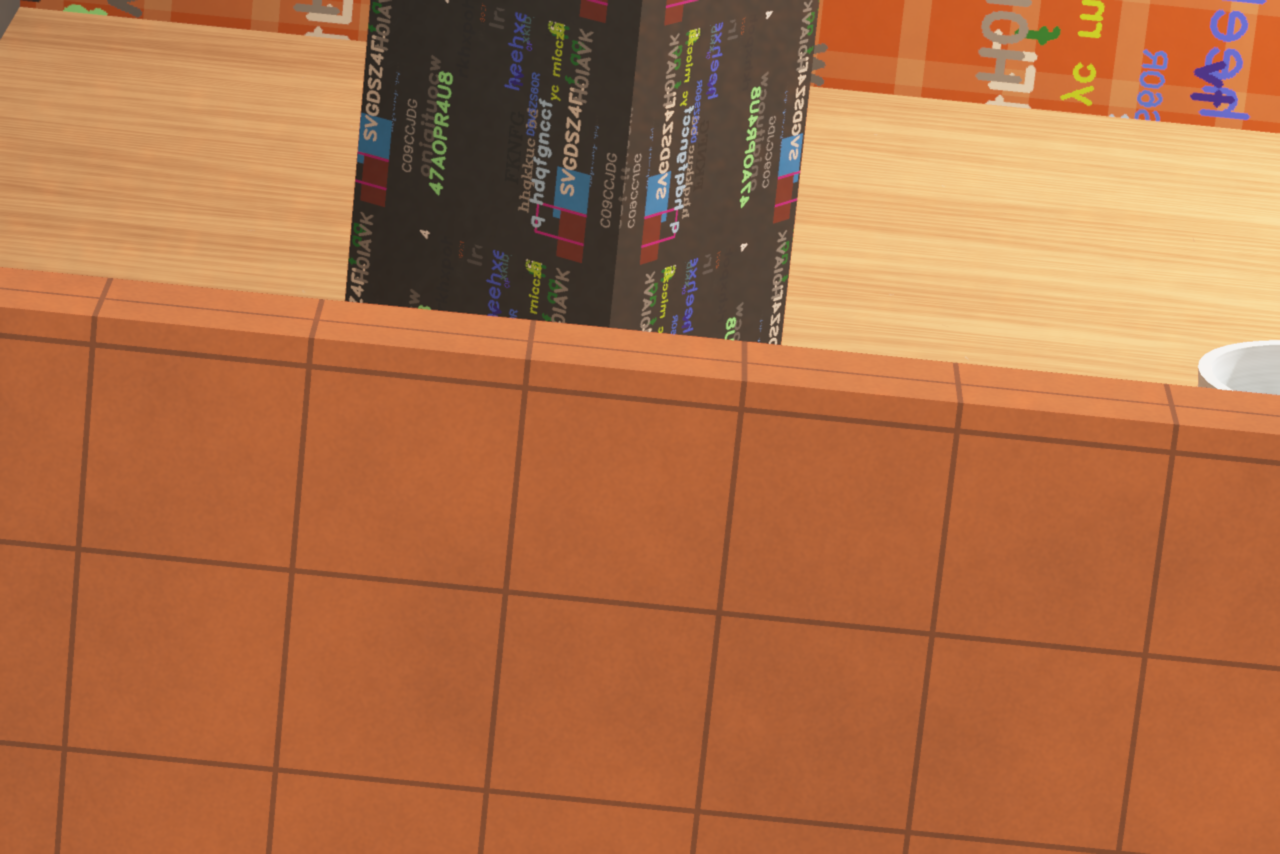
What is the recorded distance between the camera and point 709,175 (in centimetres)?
114.7

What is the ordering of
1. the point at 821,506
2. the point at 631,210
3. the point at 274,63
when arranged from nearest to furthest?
1. the point at 821,506
2. the point at 631,210
3. the point at 274,63

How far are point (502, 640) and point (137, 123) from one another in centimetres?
97.8

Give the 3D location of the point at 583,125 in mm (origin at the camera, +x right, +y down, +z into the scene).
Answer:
(-12, -64, 1122)

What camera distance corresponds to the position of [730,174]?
1.154 m

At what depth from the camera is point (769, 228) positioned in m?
1.174

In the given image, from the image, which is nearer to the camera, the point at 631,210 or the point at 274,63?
the point at 631,210

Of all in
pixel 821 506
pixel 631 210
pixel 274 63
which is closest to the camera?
pixel 821 506

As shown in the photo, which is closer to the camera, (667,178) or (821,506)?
(821,506)

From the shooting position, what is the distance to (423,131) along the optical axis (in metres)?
1.146

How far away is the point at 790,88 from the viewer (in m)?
1.166

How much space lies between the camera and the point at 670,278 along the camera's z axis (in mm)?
1144

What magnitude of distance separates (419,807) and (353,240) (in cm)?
39.7

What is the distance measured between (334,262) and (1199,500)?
33.64 inches

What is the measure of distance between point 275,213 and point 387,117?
0.495 metres

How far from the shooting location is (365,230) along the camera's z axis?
1.161m

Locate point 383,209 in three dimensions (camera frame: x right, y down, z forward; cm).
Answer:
(-5.6, -4.8, 115.7)

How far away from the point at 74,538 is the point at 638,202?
373mm

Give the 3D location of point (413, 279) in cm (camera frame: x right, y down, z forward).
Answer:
(-5.0, -3.2, 115.6)

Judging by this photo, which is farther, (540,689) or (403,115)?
(403,115)

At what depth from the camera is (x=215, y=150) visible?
170.7cm

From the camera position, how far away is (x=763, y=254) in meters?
1.175

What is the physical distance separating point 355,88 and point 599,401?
1.053 metres
